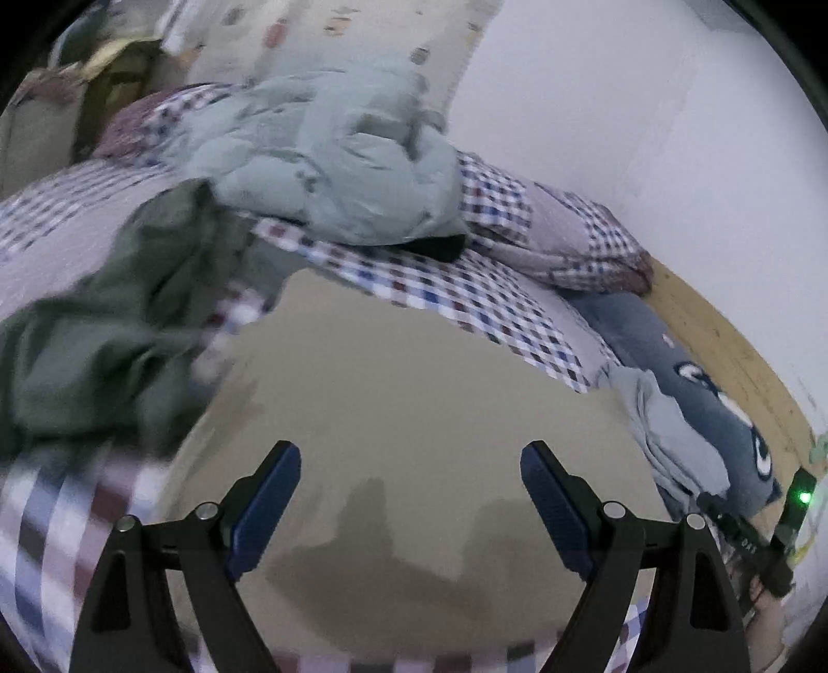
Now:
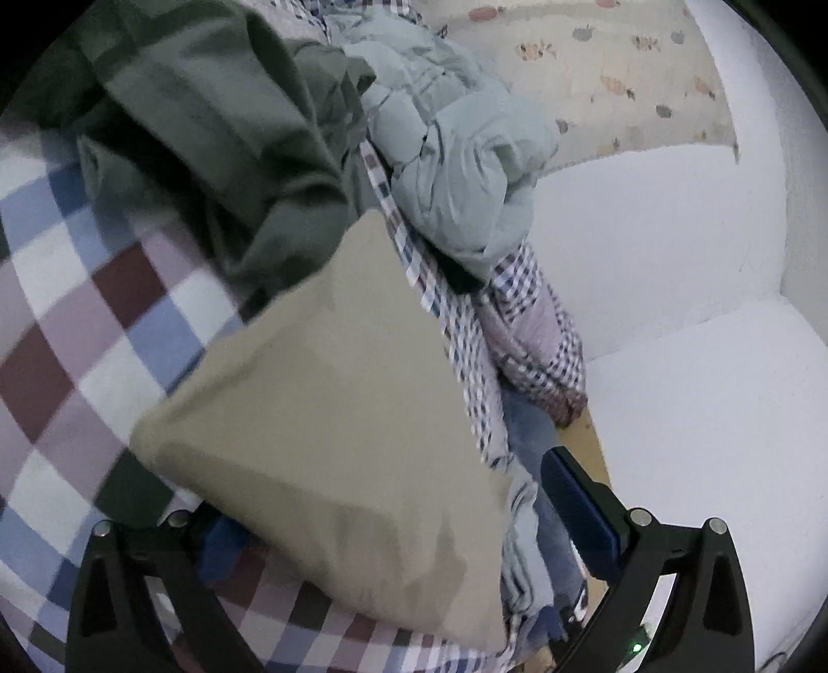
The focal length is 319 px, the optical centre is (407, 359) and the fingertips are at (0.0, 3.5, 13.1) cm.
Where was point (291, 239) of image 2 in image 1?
[160, 409]
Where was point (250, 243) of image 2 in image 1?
[142, 434]
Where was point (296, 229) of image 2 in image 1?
[158, 399]
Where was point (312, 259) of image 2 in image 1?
[191, 404]
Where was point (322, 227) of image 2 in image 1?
[171, 382]
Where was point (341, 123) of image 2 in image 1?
[206, 244]
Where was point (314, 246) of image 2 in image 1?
[179, 397]
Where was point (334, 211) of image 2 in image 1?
[172, 366]
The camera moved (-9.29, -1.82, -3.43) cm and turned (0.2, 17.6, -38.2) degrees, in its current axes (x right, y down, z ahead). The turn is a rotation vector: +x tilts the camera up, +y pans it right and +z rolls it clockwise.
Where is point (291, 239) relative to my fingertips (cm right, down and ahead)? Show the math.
In image 1: (160, 409)
Lens distortion: too large to triangulate
Depth ~ 11.2 cm
Right of the camera ~ -4.5 cm
Down from the camera ~ -4.6 cm
From the fingertips = (right, down, depth) - fingertips = (-4.5, -4.6, 11.2) - (0.0, 3.5, 13.1) = (-4.5, -8.1, -1.9) cm
If I closed now, would that point be between the fingertips? no
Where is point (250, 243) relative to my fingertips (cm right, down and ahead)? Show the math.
In image 1: (142, 434)
Lens distortion: too large to triangulate
Depth ~ 11.3 cm
Right of the camera ~ -6.4 cm
Down from the camera ~ -4.7 cm
From the fingertips = (right, down, depth) - fingertips = (-6.4, -4.7, 11.3) - (0.0, 3.5, 13.1) = (-6.4, -8.2, -1.8) cm
If I closed now, would that point be between the fingertips? no
